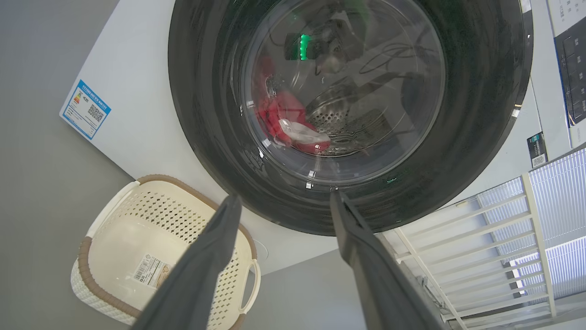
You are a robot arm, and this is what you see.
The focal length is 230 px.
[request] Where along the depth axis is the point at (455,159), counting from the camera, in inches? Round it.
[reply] 12
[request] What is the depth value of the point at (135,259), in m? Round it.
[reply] 0.40
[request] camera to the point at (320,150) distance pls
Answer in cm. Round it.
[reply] 43
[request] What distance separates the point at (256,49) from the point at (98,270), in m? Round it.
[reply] 0.43
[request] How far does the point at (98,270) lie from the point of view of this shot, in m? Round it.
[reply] 0.35
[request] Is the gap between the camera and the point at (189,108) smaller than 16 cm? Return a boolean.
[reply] false
